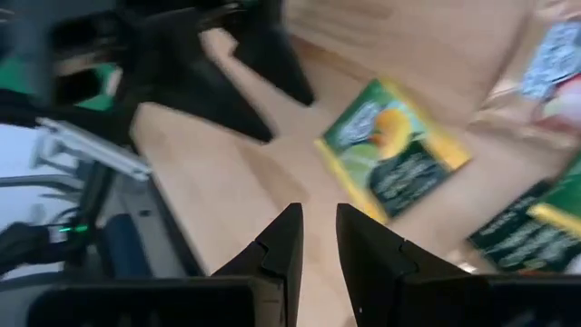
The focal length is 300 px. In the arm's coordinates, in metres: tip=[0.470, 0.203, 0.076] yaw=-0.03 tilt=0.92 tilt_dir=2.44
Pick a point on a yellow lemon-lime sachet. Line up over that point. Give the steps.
Yellow lemon-lime sachet: at (392, 155)
Where the gripper would land: (414, 212)
Gap right in the picture ≈ -0.009 m
Gap up in the picture ≈ 0.033 m
Picture right, in the arm's axes = (cos(yaw), sin(yaw)) = (cos(-0.03), sin(-0.03)) = (1.000, -0.030)
Picture up, in the arm's axes = (-sin(yaw), cos(yaw)) = (0.030, 1.000)
Move = gap right · picture right + gap up · picture up = -0.009 · (1.000, -0.030) + 0.033 · (0.030, 1.000) = (-0.008, 0.033) m
New position = tip + move = (0.470, 0.203) + (-0.008, 0.033) = (0.462, 0.236) m
Distance to move = √((-0.008)² + 0.033²) = 0.034 m
Lined up to begin with (within 0.02 m)? 0.034 ≥ 0.02, so no
